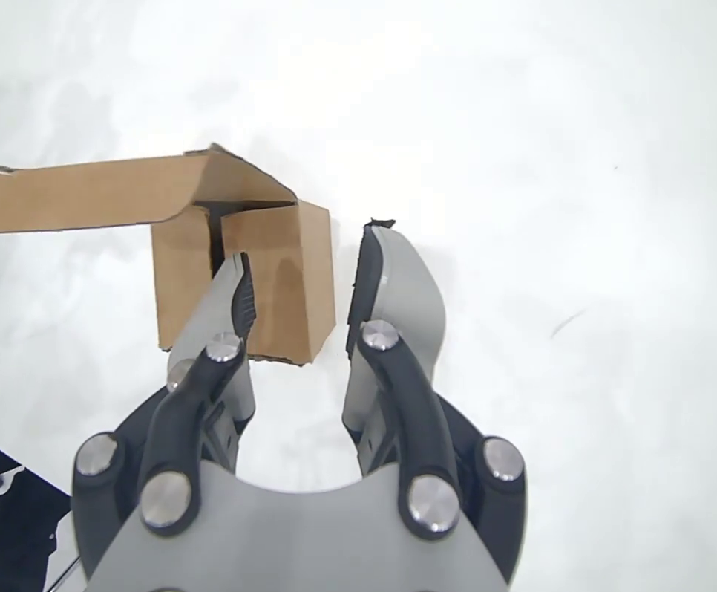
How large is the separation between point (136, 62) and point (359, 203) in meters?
0.203

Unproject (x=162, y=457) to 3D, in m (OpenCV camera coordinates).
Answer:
(-0.035, 0.029, 0.061)

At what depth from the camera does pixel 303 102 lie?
22.5 centimetres

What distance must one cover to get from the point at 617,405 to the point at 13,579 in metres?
0.884

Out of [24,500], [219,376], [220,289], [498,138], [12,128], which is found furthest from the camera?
[24,500]

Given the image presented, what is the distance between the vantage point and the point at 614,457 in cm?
24.9

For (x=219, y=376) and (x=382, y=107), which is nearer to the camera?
(x=219, y=376)

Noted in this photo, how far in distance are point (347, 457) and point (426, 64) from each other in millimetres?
271

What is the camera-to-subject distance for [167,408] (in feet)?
0.224

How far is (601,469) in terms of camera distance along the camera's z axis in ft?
0.823

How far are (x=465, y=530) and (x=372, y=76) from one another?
237 mm

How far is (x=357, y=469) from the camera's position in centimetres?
26.9

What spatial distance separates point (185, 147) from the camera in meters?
0.238

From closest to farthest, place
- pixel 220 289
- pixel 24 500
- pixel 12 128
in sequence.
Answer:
pixel 220 289 < pixel 12 128 < pixel 24 500

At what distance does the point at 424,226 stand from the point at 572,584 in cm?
26.7

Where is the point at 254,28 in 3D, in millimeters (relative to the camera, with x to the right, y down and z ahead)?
(-72, -184, 218)

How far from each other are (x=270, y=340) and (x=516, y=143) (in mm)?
187

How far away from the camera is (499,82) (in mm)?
213

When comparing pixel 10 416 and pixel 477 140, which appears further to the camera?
pixel 10 416

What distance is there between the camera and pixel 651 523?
0.254 m

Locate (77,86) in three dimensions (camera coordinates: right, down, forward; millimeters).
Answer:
(-225, -166, 237)

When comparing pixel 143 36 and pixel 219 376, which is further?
pixel 143 36

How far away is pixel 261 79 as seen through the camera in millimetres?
224
